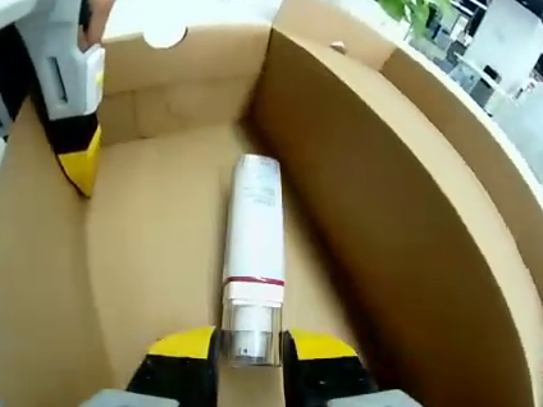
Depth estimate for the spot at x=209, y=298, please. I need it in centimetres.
about 13.6cm
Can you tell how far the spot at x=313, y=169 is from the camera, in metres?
about 0.170m
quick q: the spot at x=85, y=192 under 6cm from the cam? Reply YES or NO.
NO
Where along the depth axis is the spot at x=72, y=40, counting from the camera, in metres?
about 0.072m
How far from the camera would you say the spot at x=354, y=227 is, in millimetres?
about 148mm
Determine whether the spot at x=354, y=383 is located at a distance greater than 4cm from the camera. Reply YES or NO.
YES
